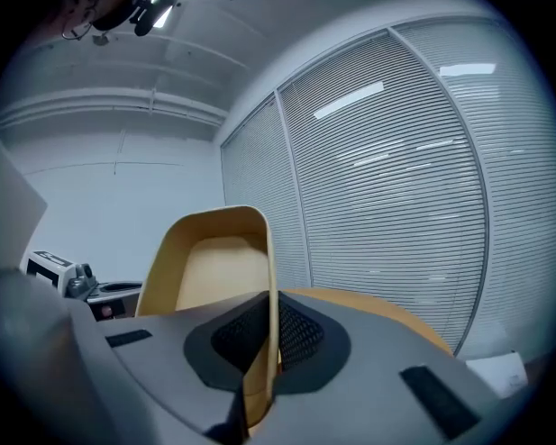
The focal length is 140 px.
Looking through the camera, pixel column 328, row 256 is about 77.9 cm away.
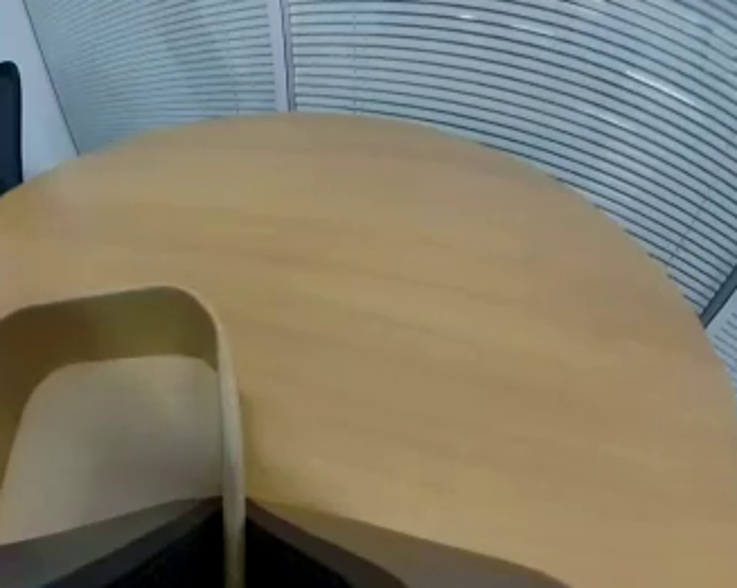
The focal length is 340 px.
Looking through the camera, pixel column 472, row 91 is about 61.3 cm away.
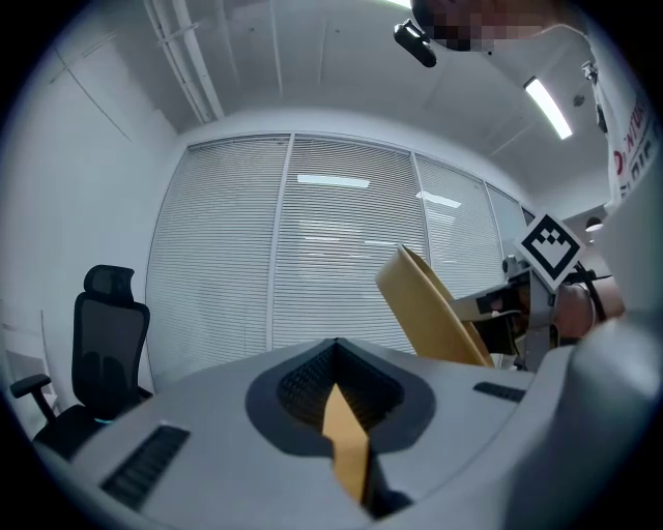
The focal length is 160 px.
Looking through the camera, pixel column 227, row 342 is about 75.3 cm away.
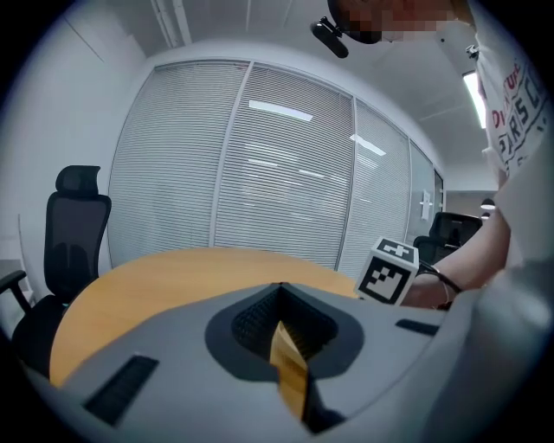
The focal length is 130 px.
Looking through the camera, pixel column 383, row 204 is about 107.9 cm away.
